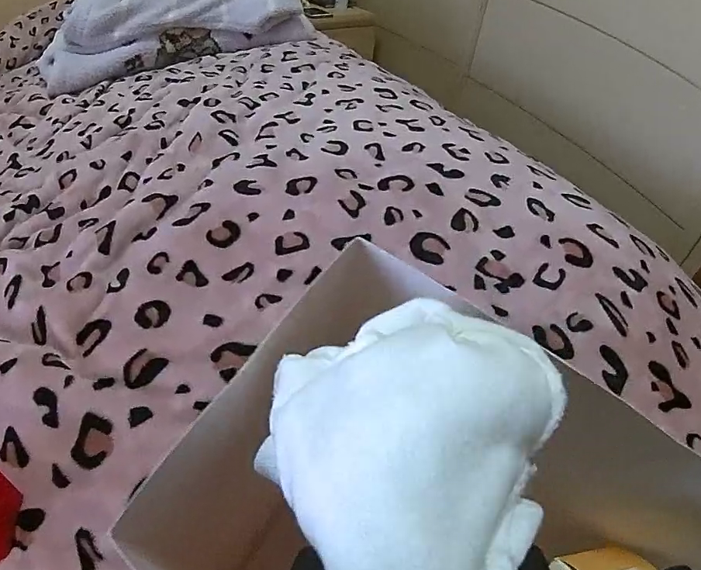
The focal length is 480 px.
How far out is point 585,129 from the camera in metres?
1.005

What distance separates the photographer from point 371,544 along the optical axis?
69mm

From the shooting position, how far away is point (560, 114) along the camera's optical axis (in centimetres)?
105.8

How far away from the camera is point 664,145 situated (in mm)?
831

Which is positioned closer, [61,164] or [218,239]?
[218,239]

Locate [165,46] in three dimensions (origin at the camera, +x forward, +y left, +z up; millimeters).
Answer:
(758, 348, 451)

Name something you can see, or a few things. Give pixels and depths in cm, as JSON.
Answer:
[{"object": "white box", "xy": [216, 453], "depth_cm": 11.3}, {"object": "white cloth", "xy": [426, 484], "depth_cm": 7.2}, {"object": "pink bedspread", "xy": [123, 212], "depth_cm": 42.3}]

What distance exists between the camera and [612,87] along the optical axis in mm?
896

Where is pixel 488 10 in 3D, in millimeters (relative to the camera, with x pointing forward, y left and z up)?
(1123, -337, 778)

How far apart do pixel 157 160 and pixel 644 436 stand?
0.528m

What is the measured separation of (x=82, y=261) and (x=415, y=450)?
0.402 m

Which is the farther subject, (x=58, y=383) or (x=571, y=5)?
(x=571, y=5)

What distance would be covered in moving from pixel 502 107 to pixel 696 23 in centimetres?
60.9

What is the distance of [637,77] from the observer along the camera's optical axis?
2.722 feet

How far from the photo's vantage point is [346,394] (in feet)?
0.276

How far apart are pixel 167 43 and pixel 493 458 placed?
91.7 cm

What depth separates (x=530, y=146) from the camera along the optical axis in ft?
3.882

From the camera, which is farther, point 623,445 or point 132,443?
point 132,443
